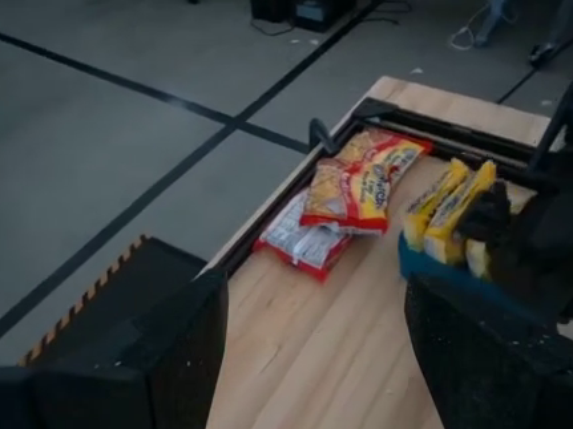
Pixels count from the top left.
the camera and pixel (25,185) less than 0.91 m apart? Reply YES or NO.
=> NO
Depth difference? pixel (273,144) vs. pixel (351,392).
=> Estimated 1.72 m.
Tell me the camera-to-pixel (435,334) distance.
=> It's about 0.09 m away.
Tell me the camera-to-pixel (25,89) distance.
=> The camera is 2.68 m from pixel (25,89).
